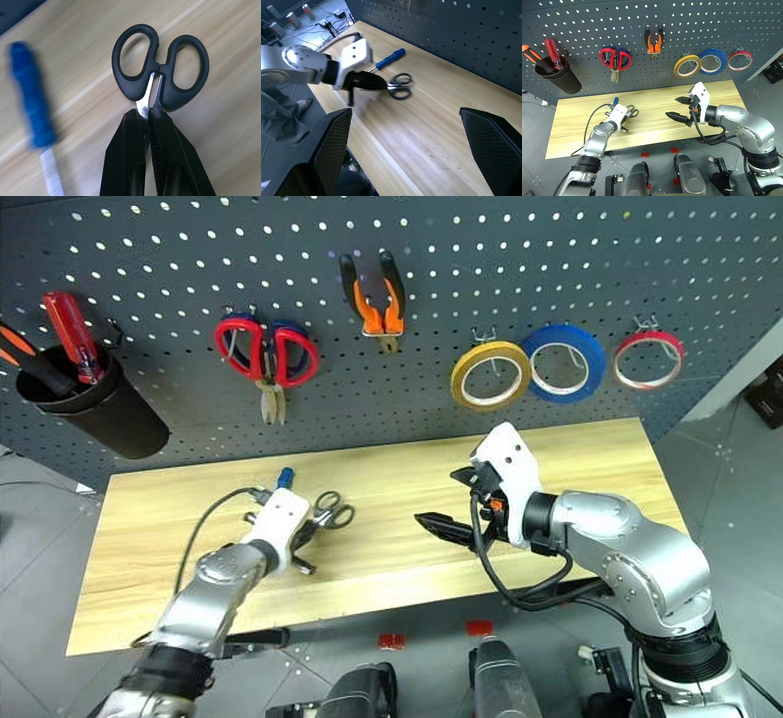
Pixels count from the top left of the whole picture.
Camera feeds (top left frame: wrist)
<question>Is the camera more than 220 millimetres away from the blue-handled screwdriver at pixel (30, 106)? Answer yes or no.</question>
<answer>No.</answer>
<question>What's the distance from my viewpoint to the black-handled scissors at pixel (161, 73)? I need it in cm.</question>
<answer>10.8 centimetres.</answer>
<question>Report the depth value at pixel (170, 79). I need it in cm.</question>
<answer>10.6 centimetres.</answer>
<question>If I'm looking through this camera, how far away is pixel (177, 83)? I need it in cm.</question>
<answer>11.8 centimetres.</answer>
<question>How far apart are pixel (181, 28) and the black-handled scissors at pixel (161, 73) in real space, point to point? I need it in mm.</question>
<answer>46 millimetres.</answer>
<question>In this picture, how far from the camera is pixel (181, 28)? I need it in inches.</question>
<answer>4.9 inches.</answer>
